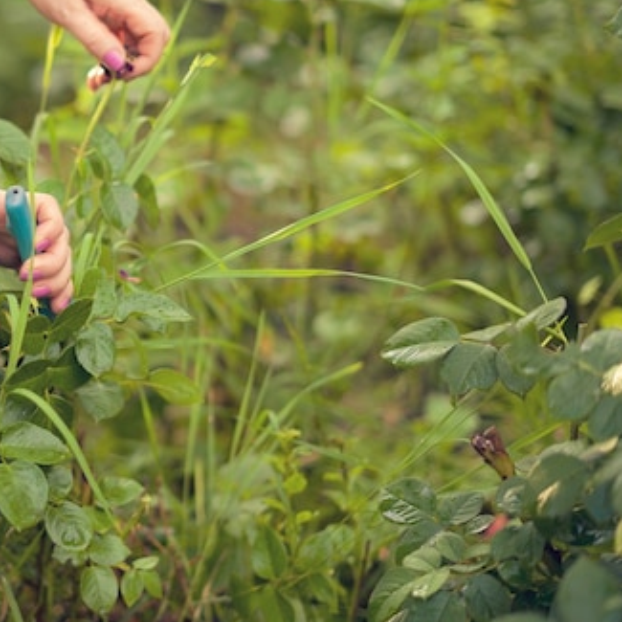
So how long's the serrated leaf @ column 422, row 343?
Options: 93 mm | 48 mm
48 mm
